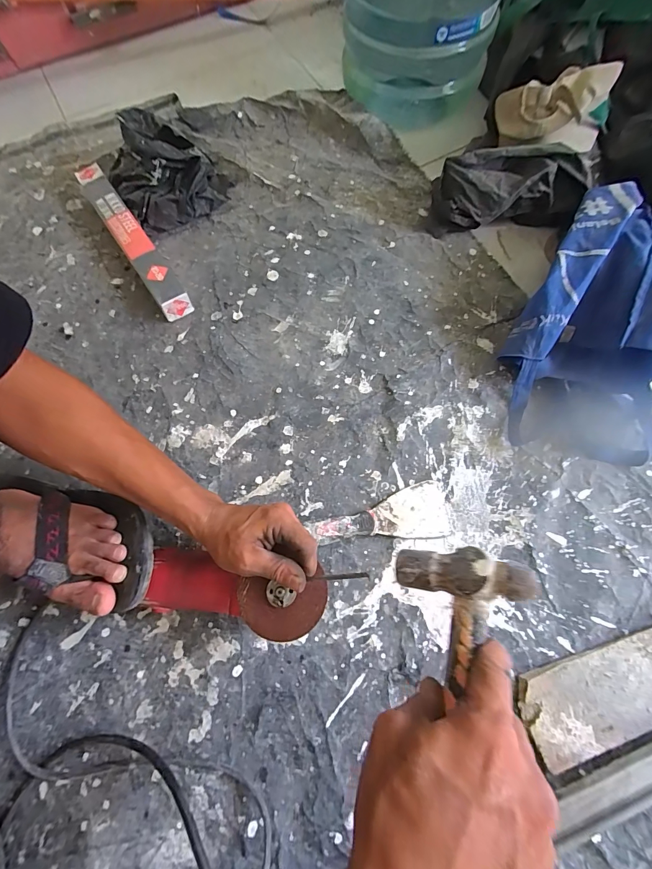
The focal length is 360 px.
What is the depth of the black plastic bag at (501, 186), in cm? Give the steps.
Endpoints: (431, 192), (596, 182)
Real size: about 26.3 cm
Apparent size = sqrt((596 - 431)^2 + (192 - 182)^2) = 165 px
Depth = focal length * real size / apparent size = 360 * 26.3 / 165 = 57.4 cm
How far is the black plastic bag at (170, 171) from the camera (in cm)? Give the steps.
Endpoints: (117, 113), (212, 213)
Real size: about 22.9 cm
Apparent size = sqrt((212 - 117)^2 + (213 - 113)^2) = 138 px
Depth = focal length * real size / apparent size = 360 * 22.9 / 138 = 59.7 cm
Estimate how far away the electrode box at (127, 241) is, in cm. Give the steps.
Endpoints: (84, 166), (184, 317)
Real size: about 30.0 cm
Apparent size = sqrt((184 - 84)^2 + (317 - 166)^2) = 181 px
Depth = focal length * real size / apparent size = 360 * 30.0 / 181 = 59.7 cm
